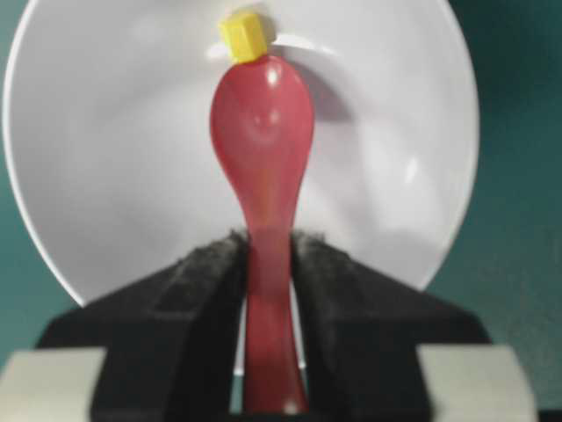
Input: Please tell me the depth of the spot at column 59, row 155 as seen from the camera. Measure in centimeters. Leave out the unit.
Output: 20.5
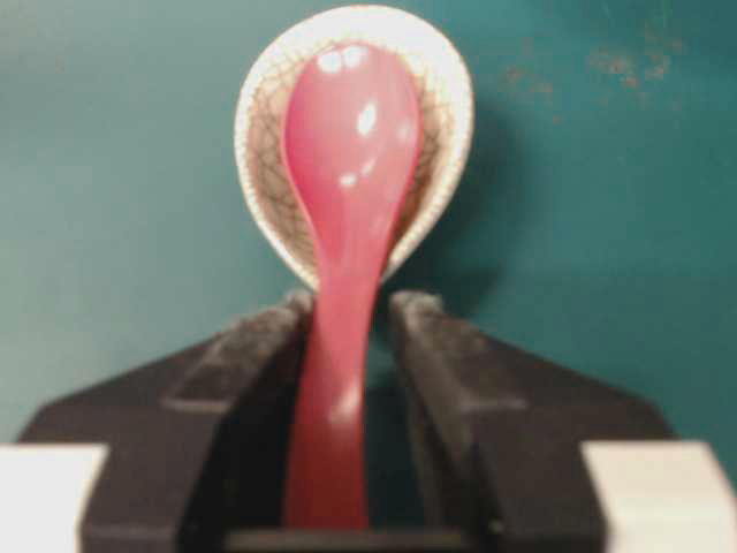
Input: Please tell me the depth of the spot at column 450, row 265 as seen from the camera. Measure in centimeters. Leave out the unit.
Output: 20.6
